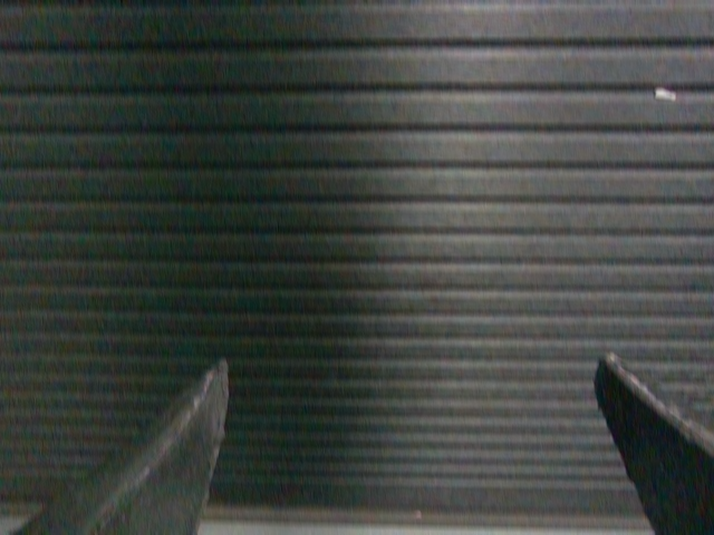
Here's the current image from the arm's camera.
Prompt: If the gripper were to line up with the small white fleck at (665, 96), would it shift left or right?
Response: right

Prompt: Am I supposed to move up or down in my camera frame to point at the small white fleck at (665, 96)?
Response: up

